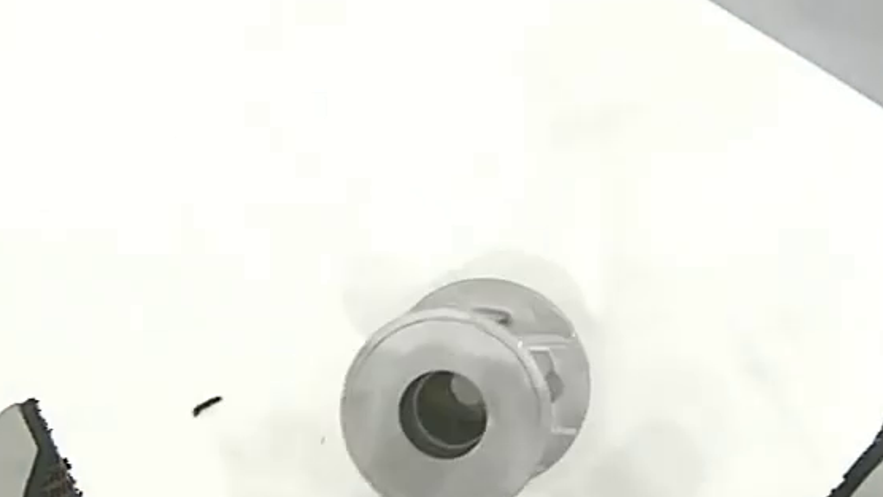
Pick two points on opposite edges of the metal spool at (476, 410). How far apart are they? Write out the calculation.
True span ≈ 4.2 cm
Opposite edges: (399, 318), (531, 476)
Span in the image = √((531 - 399)² + (476 - 318)²) = 206 px
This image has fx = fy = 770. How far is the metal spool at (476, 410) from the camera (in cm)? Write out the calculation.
Depth = focal length · true span / span in the image = 770 · 4.2 / 206 = 15.7 cm
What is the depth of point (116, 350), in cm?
24.2
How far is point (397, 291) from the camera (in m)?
0.222
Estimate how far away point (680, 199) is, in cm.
20.5
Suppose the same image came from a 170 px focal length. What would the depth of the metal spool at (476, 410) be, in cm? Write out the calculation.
Depth = focal length · true span / span in the image = 170 · 4.2 / 206 = 3.5 cm
